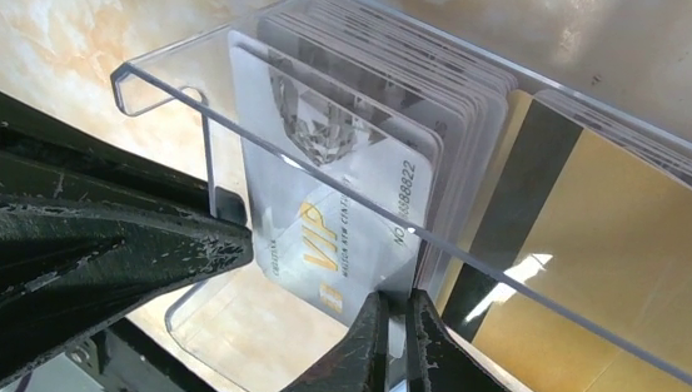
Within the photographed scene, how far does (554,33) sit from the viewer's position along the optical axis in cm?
11.5

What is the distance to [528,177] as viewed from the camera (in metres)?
0.120

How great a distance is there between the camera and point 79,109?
0.253 m

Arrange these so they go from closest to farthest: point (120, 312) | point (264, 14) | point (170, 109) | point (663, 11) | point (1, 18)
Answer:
point (663, 11)
point (264, 14)
point (120, 312)
point (170, 109)
point (1, 18)

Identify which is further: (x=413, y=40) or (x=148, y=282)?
(x=148, y=282)

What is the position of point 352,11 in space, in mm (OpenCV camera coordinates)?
(2, -44, 132)

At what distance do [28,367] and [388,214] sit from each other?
0.096 meters

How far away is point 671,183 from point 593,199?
16 mm

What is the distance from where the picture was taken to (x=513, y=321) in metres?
0.141

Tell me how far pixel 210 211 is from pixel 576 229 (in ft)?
0.314

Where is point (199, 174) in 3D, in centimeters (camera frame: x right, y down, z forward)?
(-5.8, -0.8, 22.8)

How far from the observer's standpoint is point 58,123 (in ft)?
0.445

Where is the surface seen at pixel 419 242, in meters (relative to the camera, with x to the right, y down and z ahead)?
(0.017, 0.010, 0.121)

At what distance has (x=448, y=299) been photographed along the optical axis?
0.151m

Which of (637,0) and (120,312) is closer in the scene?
(637,0)

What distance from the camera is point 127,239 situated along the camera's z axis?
13.8 centimetres

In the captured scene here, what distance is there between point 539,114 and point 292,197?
0.208ft

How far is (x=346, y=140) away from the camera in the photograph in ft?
0.377

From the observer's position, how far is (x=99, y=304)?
0.485ft

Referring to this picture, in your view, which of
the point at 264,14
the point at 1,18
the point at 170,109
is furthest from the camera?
the point at 1,18

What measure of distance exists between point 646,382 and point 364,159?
0.089 metres

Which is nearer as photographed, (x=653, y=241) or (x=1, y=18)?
(x=653, y=241)
